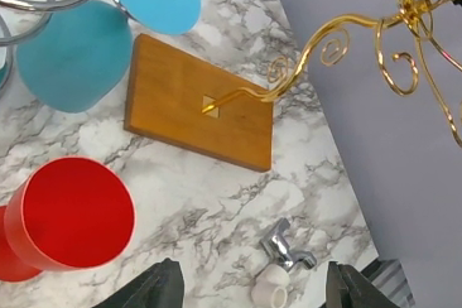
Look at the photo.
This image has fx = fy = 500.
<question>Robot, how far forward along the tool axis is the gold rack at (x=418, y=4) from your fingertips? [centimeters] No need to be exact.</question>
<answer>32 centimeters</answer>
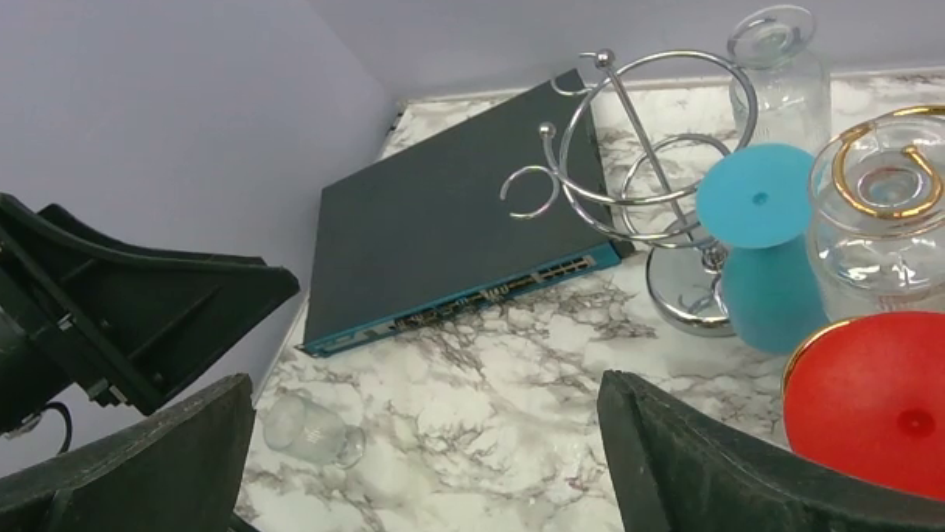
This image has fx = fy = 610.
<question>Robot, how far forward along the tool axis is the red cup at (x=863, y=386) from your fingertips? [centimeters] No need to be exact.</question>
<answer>3 centimeters</answer>
